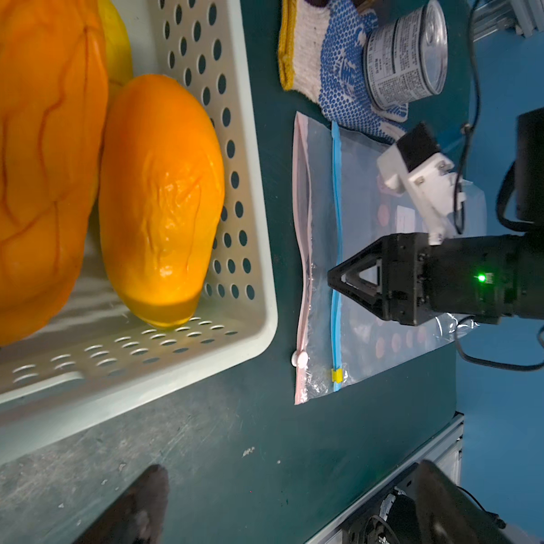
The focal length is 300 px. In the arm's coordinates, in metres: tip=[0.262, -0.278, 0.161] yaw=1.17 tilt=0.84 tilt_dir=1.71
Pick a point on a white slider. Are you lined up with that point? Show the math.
White slider: at (300, 358)
Where the gripper would land if lowered vertically: (138, 364)
Gap right in the picture ≈ 0.143 m
Gap up in the picture ≈ -0.023 m
Picture right, in the arm's axes = (cos(yaw), sin(yaw)) = (cos(1.17), sin(1.17)) = (0.390, 0.921)
Picture up, in the arm's axes = (-sin(yaw), cos(yaw)) = (-0.921, 0.390)
Move = gap right · picture right + gap up · picture up = 0.143 · (0.390, 0.921) + (-0.023) · (-0.921, 0.390) = (0.077, 0.123) m
Target = tip + move = (0.262, -0.278) + (0.077, 0.123) = (0.339, -0.155) m
Distance to move = √(0.077² + 0.123²) = 0.145 m
Lined up (within 0.02 m)? 0.145 ≥ 0.02, so no
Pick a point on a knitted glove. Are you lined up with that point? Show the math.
Knitted glove: at (331, 61)
Where the gripper would land if lowered vertically: (138, 364)
Gap right in the picture ≈ 0.175 m
Gap up in the picture ≈ 0.239 m
Picture right, in the arm's axes = (cos(yaw), sin(yaw)) = (cos(1.17), sin(1.17)) = (0.390, 0.921)
Picture up, in the arm's axes = (-sin(yaw), cos(yaw)) = (-0.921, 0.390)
Move = gap right · picture right + gap up · picture up = 0.175 · (0.390, 0.921) + 0.239 · (-0.921, 0.390) = (-0.152, 0.254) m
Target = tip + move = (0.262, -0.278) + (-0.152, 0.254) = (0.110, -0.024) m
Distance to move = √((-0.152)² + 0.254²) = 0.296 m
Lined up (within 0.02 m)? 0.296 ≥ 0.02, so no
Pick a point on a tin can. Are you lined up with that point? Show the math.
Tin can: at (406, 52)
Where the gripper would land if lowered vertically: (138, 364)
Gap right in the picture ≈ 0.227 m
Gap up in the picture ≈ 0.247 m
Picture right, in the arm's axes = (cos(yaw), sin(yaw)) = (cos(1.17), sin(1.17)) = (0.390, 0.921)
Picture up, in the arm's axes = (-sin(yaw), cos(yaw)) = (-0.921, 0.390)
Move = gap right · picture right + gap up · picture up = 0.227 · (0.390, 0.921) + 0.247 · (-0.921, 0.390) = (-0.139, 0.305) m
Target = tip + move = (0.262, -0.278) + (-0.139, 0.305) = (0.123, 0.027) m
Distance to move = √((-0.139)² + 0.305²) = 0.335 m
Lined up (within 0.02 m)? 0.335 ≥ 0.02, so no
